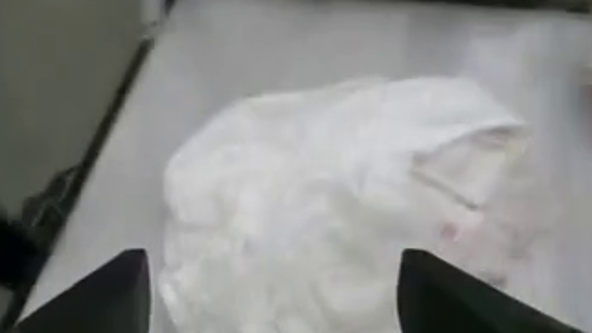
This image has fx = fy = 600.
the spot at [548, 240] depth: 61.6 cm
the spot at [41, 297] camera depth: 60.6 cm
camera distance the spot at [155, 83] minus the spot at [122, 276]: 69.1 cm
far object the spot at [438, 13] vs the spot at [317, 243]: the spot at [438, 13]
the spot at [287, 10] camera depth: 84.6 cm
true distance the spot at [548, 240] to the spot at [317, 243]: 23.7 cm
